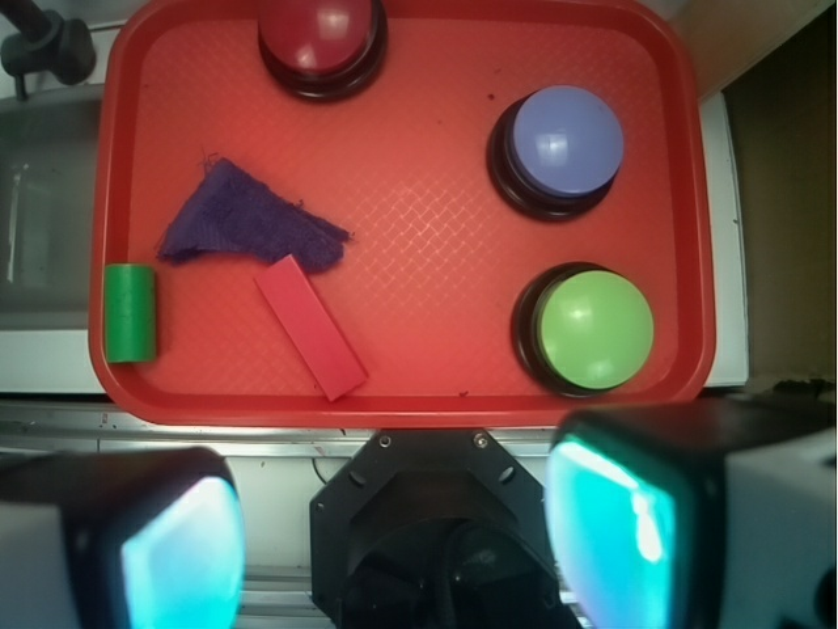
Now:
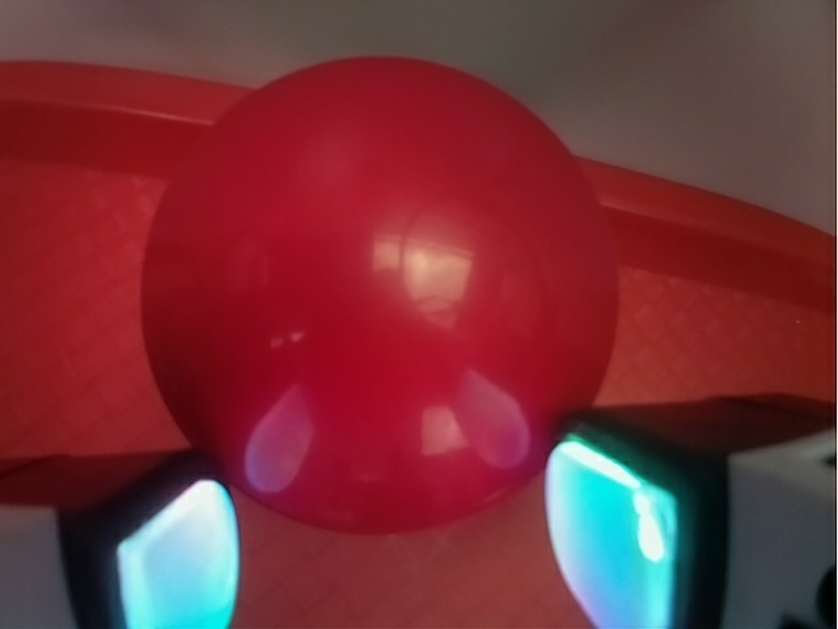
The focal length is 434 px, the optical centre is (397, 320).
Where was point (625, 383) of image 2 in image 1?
[416, 57]
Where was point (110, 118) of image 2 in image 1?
out of view
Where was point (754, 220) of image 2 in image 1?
out of view
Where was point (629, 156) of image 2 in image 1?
out of view
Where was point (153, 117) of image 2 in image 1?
out of view
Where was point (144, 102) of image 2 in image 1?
out of view
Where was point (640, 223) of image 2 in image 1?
out of view
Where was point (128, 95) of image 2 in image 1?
out of view
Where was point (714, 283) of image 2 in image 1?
[459, 18]
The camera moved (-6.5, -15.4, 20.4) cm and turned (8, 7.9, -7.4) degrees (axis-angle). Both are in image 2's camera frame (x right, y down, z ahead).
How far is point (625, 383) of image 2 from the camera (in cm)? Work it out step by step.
Match in image 1: (416, 57)
Lens distortion: small
Without the rotation = (416, 57) rotated by (-8, -7.9, 7.4) degrees = (385, 135)
Shift in y = 135 − 383 = -248 px
Pixels from centre = 135 − 320 = -185 px
Depth = (focal length × move down − pixels from centre × move ahead) ÷ shift = (434 × (-15.4) − (-185) × 20.4) ÷ (-248) = (-6683.6 − (-3774)) ÷ (-248) = -2909.6 ÷ (-248) = 11.7 cm
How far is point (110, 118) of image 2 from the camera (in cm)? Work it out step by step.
Match in image 1: out of view, so can't triangulate
Depth ≈ 8.8 cm
